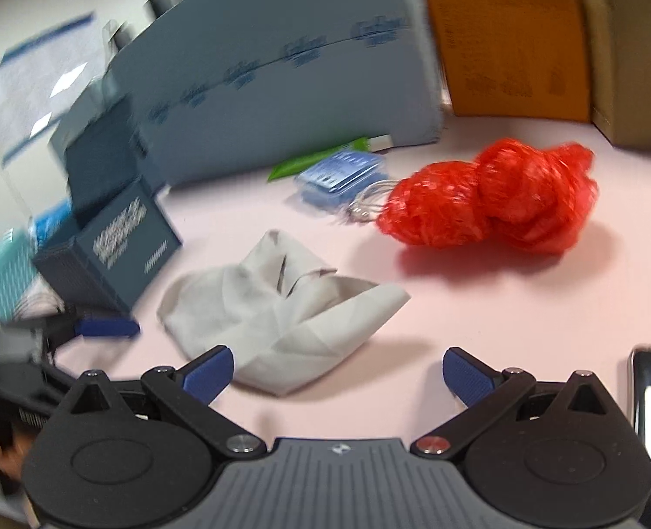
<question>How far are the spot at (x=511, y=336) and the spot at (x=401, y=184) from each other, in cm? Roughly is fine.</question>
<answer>11 cm.</answer>
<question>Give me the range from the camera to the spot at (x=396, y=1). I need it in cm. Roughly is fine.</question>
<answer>23 cm.</answer>
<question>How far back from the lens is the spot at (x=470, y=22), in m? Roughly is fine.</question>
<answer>0.29 m.</answer>
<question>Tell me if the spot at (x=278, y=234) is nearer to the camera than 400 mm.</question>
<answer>Yep.</answer>
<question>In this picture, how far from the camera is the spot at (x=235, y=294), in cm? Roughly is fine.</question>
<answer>20 cm.</answer>
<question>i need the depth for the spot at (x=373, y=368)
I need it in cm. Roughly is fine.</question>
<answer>16 cm.</answer>
